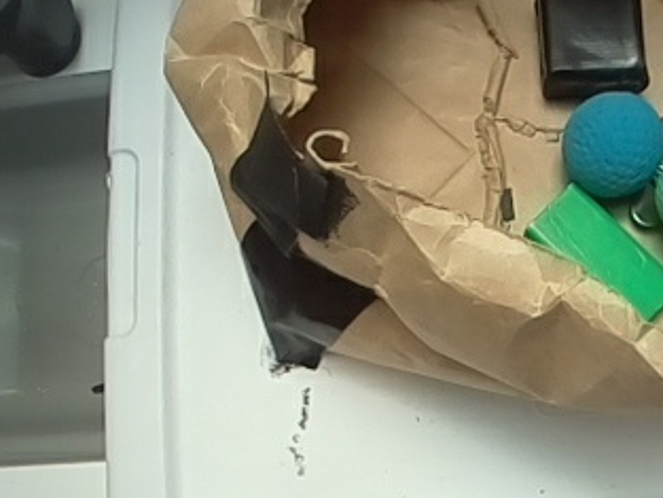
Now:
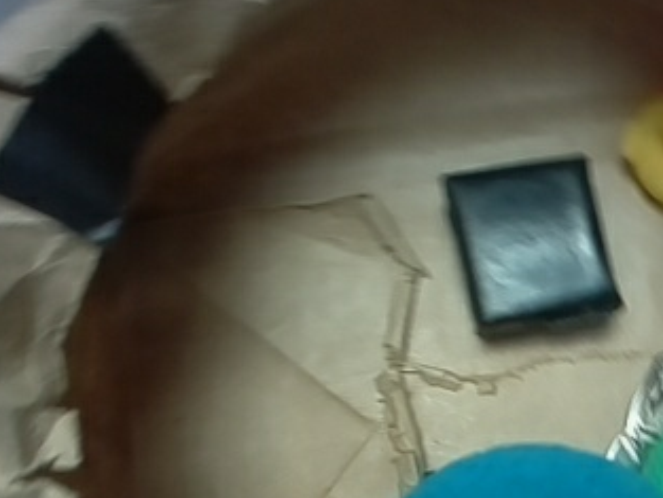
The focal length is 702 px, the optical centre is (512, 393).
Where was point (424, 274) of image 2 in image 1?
[515, 55]
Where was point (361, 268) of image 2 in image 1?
[470, 45]
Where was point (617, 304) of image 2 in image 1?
[647, 83]
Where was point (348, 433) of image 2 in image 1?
[453, 156]
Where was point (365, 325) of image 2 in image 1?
[469, 84]
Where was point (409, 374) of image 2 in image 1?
[499, 121]
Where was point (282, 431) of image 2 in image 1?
[405, 151]
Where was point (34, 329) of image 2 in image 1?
out of view
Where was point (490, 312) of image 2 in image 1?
[558, 69]
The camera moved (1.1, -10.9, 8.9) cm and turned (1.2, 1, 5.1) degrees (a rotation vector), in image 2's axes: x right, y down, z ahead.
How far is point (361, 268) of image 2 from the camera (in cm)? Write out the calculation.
In image 1: (470, 45)
Lens distortion: too large to triangulate
Depth by eye ≈ 22.9 cm
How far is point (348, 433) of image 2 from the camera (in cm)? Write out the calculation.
In image 1: (453, 156)
Lens distortion: small
With the camera's turn undone = (453, 156) rotated by (-1.2, -1, -5.1) degrees = (421, 178)
Parallax in y = 178 − 433 = -255 px
Pixels from centre = 178 − 393 = -215 px
Depth = (focal length × move down − pixels from centre × move ahead) ÷ parallax = (702 × (-10.9) − (-215) × 8.9) ÷ (-255) = (-7651.8 − (-1913.5)) ÷ (-255) = -5738.3 ÷ (-255) = 22.5 cm
